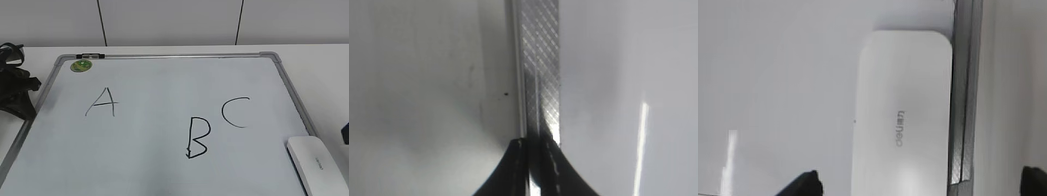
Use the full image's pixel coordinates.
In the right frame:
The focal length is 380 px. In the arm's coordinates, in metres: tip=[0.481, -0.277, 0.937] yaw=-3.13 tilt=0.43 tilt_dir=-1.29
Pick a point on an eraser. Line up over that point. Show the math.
Eraser: pixel (901, 130)
Spot straight below the gripper: (938, 153)
Offset right in the image ~ -0.024 m
Offset up in the image ~ 0.014 m
Image right, in the arm's axes = (cos(yaw), sin(yaw)) = (cos(-3.13), sin(-3.13)) = (-1.000, -0.012)
Image up, in the arm's axes = (-sin(yaw), cos(yaw)) = (0.012, -1.000)
Move = offset right * image right + offset up * image up = -0.024 * (-1.000, -0.012) + 0.014 * (0.012, -1.000) = (0.024, -0.014) m
New position = tip + move = (0.481, -0.277) + (0.024, -0.014) = (0.505, -0.291) m
Distance to move = sqrt(0.024**2 + (-0.014)**2) = 0.028 m
Lined up already (within 0.02 m)? 0.028 >= 0.02, so no
